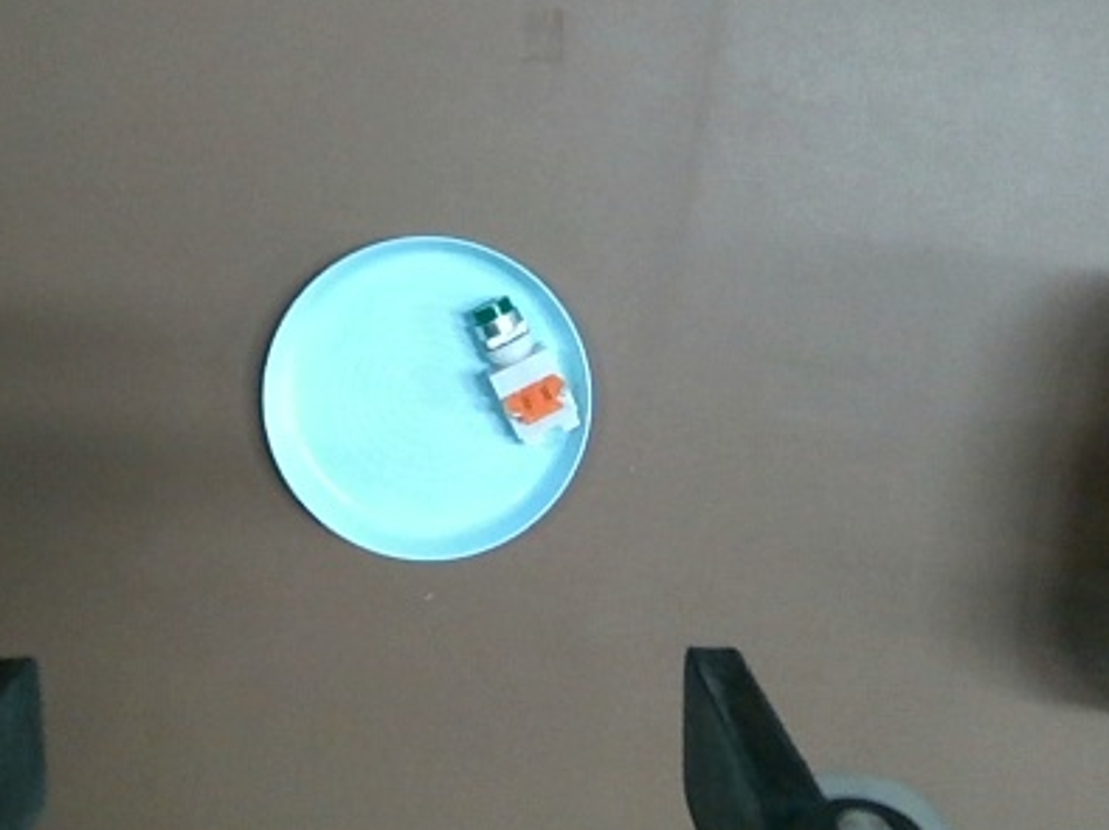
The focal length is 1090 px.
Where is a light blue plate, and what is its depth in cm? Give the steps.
Location: (401, 451)
Edges: (263, 398), (592, 398)
Size in pixels = 592 - 263 = 329 px
Real size: about 18.6 cm
Depth = focal length * real size / size in pixels = 1090 * 18.6 / 329 = 61.6 cm
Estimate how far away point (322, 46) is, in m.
0.613
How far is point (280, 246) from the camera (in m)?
0.623
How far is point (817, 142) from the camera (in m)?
0.610
